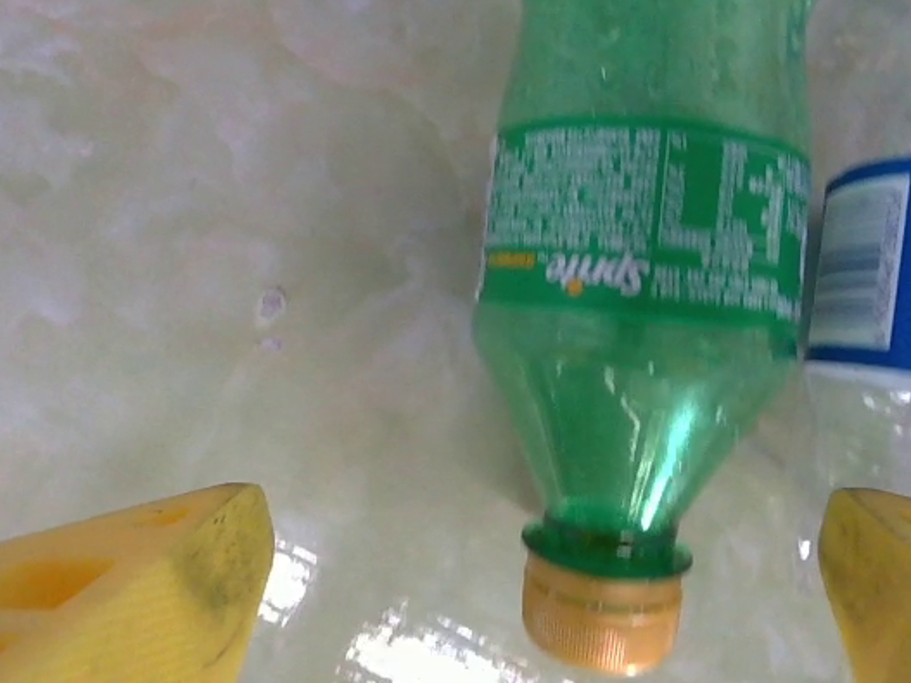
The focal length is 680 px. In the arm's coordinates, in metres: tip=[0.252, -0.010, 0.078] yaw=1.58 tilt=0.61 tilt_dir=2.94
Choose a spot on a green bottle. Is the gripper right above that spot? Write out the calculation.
Green bottle: at (635, 324)
Going straight down, the gripper lands at: (525, 448)
Gap right in the picture: about 0.015 m
Gap up in the picture: about 0.022 m
Picture right, in the arm's axes = (cos(yaw), sin(yaw)) = (cos(1.58), sin(1.58)) = (-0.009, 1.000)
Picture up, in the arm's axes = (-sin(yaw), cos(yaw)) = (-1.000, -0.009)
Move = gap right * picture right + gap up * picture up = 0.015 * (-0.009, 1.000) + 0.022 * (-1.000, -0.009) = (-0.022, 0.015) m
New position = tip + move = (0.252, -0.010) + (-0.022, 0.015) = (0.230, 0.005) m
Length of the move = sqrt((-0.022)^2 + 0.015^2) = 0.027 m
Lined up (within 0.02 m)? 0.027 >= 0.02, so no
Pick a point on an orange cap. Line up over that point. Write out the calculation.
Orange cap: at (612, 626)
Going straight down, the gripper lands at: (525, 448)
Gap right in the picture: about 0.016 m
Gap up in the picture: about -0.030 m
Picture right, in the arm's axes = (cos(yaw), sin(yaw)) = (cos(1.58), sin(1.58)) = (-0.009, 1.000)
Picture up, in the arm's axes = (-sin(yaw), cos(yaw)) = (-1.000, -0.009)
Move = gap right * picture right + gap up * picture up = 0.016 * (-0.009, 1.000) + (-0.030) * (-1.000, -0.009) = (0.030, 0.016) m
New position = tip + move = (0.252, -0.010) + (0.030, 0.016) = (0.282, 0.006) m
Length of the move = sqrt(0.030^2 + 0.016^2) = 0.034 m
Lined up already (within 0.02 m)? 0.034 >= 0.02, so no
